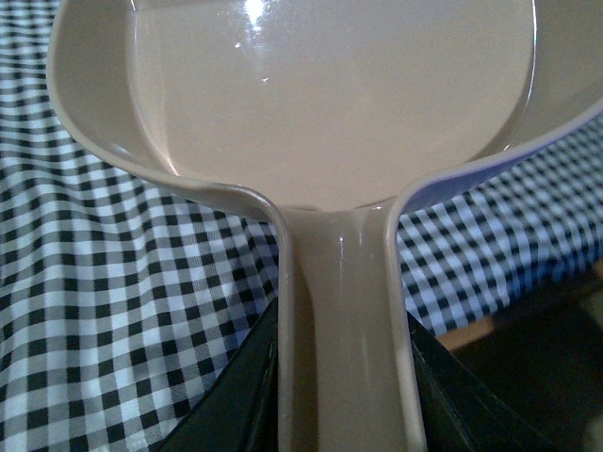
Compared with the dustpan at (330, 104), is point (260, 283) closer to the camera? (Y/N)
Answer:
N
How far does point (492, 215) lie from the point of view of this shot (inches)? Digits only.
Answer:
14.3
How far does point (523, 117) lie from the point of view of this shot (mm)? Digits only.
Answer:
162
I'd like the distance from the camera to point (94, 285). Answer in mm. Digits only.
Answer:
267
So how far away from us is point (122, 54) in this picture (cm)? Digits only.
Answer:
18.4
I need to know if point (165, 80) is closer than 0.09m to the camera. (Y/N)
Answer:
N
